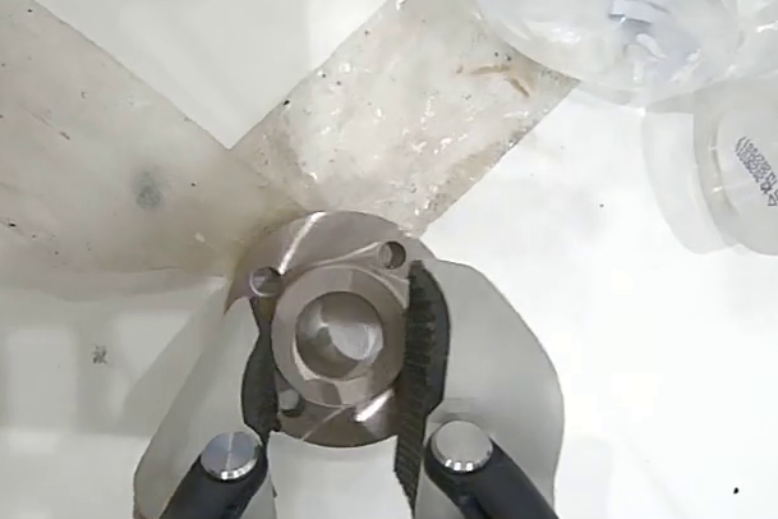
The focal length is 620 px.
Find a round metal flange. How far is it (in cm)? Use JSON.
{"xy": [328, 281], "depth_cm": 11.2}
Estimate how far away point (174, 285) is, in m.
0.15
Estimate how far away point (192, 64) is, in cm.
14.8
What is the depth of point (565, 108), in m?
0.15
